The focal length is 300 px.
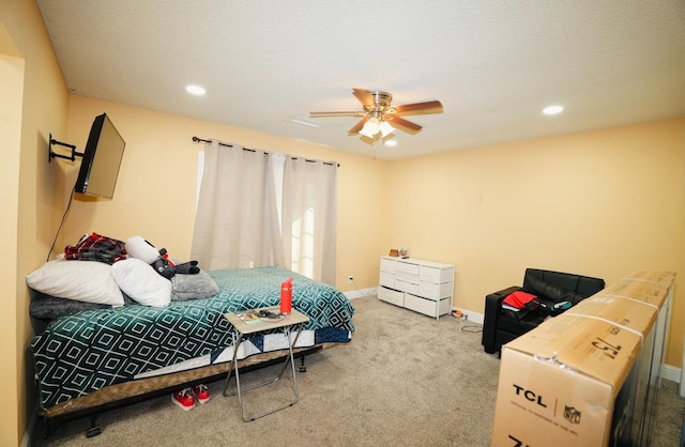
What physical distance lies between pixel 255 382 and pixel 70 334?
1.32 metres

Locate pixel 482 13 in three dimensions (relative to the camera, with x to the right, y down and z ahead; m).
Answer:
(0.72, -1.09, 1.53)

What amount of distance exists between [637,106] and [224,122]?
413cm

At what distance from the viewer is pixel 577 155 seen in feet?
10.9

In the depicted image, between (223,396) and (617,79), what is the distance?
3.70 m

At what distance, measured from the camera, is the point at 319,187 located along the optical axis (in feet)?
14.7

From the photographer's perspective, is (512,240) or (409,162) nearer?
(512,240)

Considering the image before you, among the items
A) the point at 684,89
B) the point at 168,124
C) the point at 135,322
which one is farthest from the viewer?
the point at 168,124

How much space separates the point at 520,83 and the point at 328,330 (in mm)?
2549

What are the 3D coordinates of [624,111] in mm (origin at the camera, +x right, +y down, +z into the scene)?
(2552, -1012, 2674)

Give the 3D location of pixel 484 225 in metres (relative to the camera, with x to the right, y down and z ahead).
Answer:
(1.97, 0.02, 4.11)

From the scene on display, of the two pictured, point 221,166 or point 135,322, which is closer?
point 135,322

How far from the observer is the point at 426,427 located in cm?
199

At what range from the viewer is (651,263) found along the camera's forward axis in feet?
9.45

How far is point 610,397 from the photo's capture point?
1.68ft

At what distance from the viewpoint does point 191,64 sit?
2201 mm

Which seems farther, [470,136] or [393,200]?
[393,200]

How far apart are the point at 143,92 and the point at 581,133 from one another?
456 cm

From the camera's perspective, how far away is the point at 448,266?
14.0 ft

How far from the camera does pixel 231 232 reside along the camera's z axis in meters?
3.72

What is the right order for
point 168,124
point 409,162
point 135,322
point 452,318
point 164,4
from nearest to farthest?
point 164,4, point 135,322, point 168,124, point 452,318, point 409,162

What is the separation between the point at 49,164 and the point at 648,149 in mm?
5194

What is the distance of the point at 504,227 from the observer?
12.8ft
